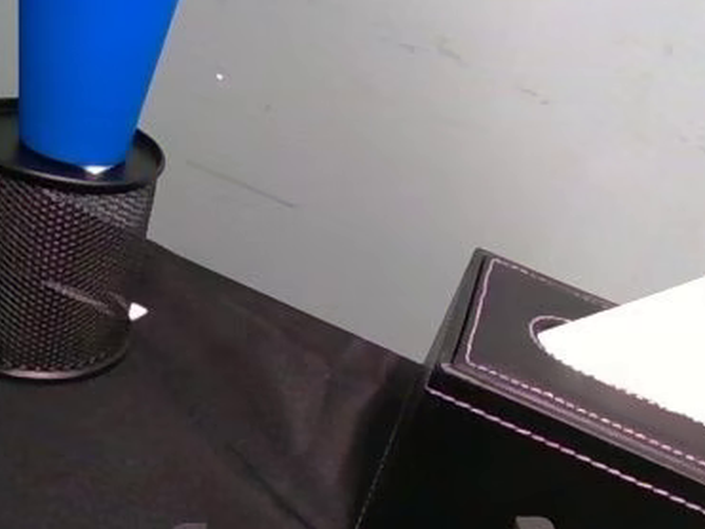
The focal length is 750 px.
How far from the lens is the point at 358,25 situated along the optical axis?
651mm

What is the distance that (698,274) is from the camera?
0.635m

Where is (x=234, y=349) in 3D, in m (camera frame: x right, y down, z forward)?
(-0.062, 0.044, 0.386)

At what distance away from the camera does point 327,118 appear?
27.03 inches

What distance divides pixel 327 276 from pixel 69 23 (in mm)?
490

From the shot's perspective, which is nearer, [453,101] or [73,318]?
[73,318]

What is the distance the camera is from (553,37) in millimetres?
611

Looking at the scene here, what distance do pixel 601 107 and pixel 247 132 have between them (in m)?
0.313

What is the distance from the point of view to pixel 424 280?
71.0 cm

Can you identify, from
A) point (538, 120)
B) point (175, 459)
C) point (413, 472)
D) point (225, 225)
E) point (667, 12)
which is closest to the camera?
point (413, 472)

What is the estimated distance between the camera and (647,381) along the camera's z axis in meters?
0.285

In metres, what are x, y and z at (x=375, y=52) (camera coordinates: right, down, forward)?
(0.019, -0.181, 0.654)

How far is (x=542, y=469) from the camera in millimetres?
253

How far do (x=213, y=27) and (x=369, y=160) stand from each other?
0.616ft

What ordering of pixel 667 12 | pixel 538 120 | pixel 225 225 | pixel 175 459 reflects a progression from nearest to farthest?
pixel 175 459 → pixel 667 12 → pixel 538 120 → pixel 225 225

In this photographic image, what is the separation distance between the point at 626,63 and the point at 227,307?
1.252 feet

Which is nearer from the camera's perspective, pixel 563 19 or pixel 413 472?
pixel 413 472

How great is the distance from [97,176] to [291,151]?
0.423 metres

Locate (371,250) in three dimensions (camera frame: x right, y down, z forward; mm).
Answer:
(17, -13, 716)

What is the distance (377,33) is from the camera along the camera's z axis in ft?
2.127

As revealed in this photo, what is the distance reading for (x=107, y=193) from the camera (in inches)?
11.21

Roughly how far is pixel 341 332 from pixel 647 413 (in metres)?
0.207
